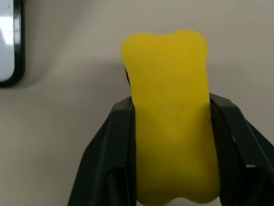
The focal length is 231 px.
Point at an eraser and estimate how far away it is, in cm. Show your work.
Pixel: (169, 118)
Edges: (162, 34), (177, 196)
Apparent span = √((177 − 162)² + (196 − 34)²) = 163 px
True span ≈ 6.1 cm
Depth = focal length × true span ÷ apparent span = 231 × 6.1 ÷ 163 = 8.6 cm
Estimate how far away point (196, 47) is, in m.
0.095
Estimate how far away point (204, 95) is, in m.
0.087
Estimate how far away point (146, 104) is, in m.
0.085
